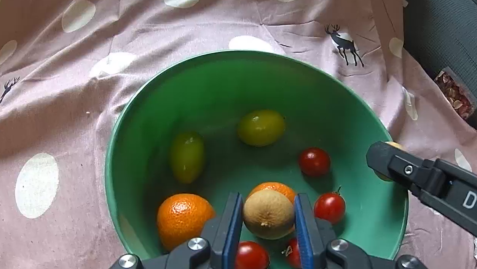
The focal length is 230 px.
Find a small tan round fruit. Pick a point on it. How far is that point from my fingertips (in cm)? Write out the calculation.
Where the fingertips would meet: at (270, 202), depth ≈ 13.1 cm
Small tan round fruit: at (267, 209), depth ≈ 10.8 cm
Ahead = object depth - fingertip depth = 10.8 - 13.1 = -2.3 cm
Right of the fingertips ≈ -0.2 cm
Down from the fingertips ≈ -0.3 cm
Straight-line distance = √(ahead² + right² + down²) = √((-2.3)² + (-0.2)² + (-0.3)²) = 2.3 cm
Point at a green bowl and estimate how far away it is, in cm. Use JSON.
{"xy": [203, 94], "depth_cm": 20.1}
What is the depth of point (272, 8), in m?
0.40
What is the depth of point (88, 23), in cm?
26.0
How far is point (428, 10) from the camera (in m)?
0.47
